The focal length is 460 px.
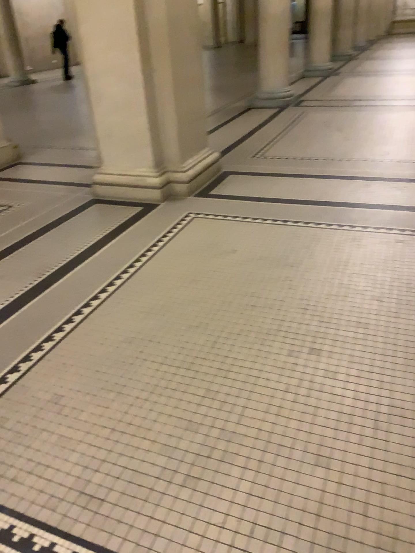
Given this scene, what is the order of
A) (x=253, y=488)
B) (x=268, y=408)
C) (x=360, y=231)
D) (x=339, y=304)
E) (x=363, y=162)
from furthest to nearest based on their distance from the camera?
(x=363, y=162) > (x=360, y=231) > (x=339, y=304) > (x=268, y=408) > (x=253, y=488)

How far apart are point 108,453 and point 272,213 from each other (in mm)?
2362

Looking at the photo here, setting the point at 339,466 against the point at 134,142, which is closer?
the point at 339,466

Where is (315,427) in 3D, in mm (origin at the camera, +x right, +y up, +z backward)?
(399, -576, -1689)

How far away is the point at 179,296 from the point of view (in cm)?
258

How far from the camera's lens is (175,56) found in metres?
3.78

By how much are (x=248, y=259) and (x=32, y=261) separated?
1.46 metres

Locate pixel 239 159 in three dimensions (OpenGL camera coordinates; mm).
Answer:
(346, 1148, -4781)

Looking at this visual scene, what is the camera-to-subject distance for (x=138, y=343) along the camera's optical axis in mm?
2213

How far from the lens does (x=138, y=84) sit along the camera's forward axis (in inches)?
149

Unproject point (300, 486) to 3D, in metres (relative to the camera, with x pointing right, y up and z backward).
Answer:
(0.30, -0.69, -1.48)

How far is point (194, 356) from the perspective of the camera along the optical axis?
2104 millimetres

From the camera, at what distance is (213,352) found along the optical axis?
2.12 metres

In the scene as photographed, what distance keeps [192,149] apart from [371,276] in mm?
2158

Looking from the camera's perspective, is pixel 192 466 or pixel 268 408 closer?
pixel 192 466

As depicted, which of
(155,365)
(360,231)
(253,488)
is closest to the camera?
(253,488)

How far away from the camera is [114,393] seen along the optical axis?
75.6 inches

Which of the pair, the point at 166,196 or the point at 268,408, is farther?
the point at 166,196

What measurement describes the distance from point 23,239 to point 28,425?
199cm

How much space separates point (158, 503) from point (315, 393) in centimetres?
75

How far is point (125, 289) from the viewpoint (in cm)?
269

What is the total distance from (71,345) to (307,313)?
1.18 m

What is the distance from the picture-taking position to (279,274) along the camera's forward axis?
272 cm
